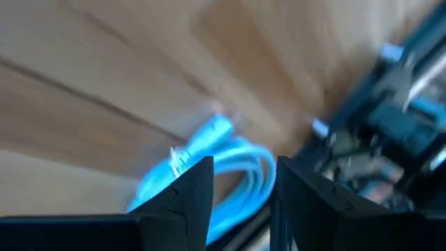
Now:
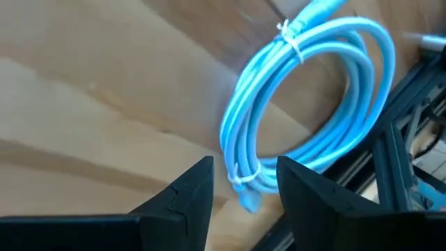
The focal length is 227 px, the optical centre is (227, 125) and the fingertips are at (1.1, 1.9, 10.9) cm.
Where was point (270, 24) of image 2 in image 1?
[164, 144]
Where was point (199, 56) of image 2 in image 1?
[89, 177]
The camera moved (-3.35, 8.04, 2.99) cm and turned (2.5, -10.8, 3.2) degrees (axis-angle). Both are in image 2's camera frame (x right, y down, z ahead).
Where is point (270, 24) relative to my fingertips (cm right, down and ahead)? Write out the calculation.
Same point in image 1: (164, 144)
Lens distortion: small
Corrected for the turn = (164, 144) rotated by (-2.5, 10.8, -3.2) degrees = (209, 155)
Disparity in y = 155 − 24 = 131 px
Pixels from centre = 155 − 125 = 30 px
Depth = (focal length × move down − pixels from centre × move ahead) ÷ disparity = (227 × 8.04 − 30 × 2.99) ÷ 131 = (1825.08 − 89.7) ÷ 131 = 1735.38 ÷ 131 = 13.2 cm
Right of the camera = (x − centre x) × depth ÷ focal length = (270 − 227) × 13.2 ÷ 227 = 2.5 cm
Down from the camera = (y − centre y) × depth ÷ focal length = (24 − 125) × 13.2 ÷ 227 = -5.9 cm
Offset = (right, down, depth) − fingertips = (2.5, -5.9, 13.2) − (1.1, 1.9, 10.9) = (1.4, -7.8, 2.3) cm
If I closed now, would that point be between the fingertips? no
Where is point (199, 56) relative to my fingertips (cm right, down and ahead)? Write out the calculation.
Same point in image 1: (89, 177)
Lens distortion: small
Corrected for the turn = (89, 177) rotated by (-2.5, 10.8, -3.2) degrees = (144, 188)
Disparity in y = 188 − 56 = 132 px
Pixels from centre = 188 − 125 = 63 px
Depth = (focal length × move down − pixels from centre × move ahead) ÷ disparity = (227 × 8.04 − 63 × 2.99) ÷ 132 = (1825.08 − 188.37) ÷ 132 = 1636.71 ÷ 132 = 12.4 cm
Right of the camera = (x − centre x) × depth ÷ focal length = (199 − 227) × 12.4 ÷ 227 = -1.5 cm
Down from the camera = (y − centre y) × depth ÷ focal length = (56 − 125) × 12.4 ÷ 227 = -3.8 cm
Offset = (right, down, depth) − fingertips = (-1.5, -3.8, 12.4) − (1.1, 1.9, 10.9) = (-2.6, -5.7, 1.5) cm
If I closed now, would that point be between the fingertips? no
